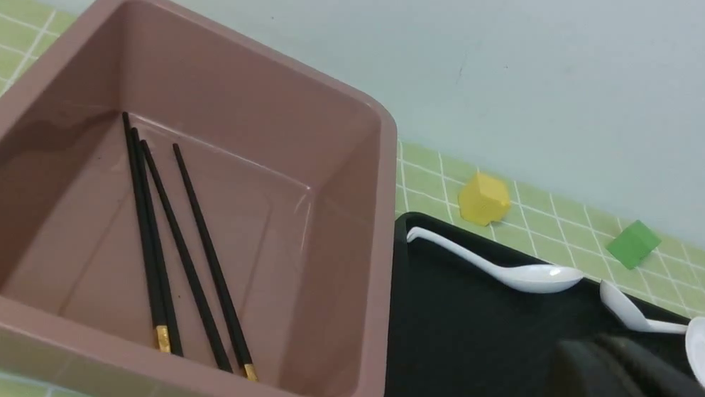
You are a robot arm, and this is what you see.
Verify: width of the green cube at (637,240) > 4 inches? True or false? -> False.
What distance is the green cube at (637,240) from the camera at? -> 27.0 inches.
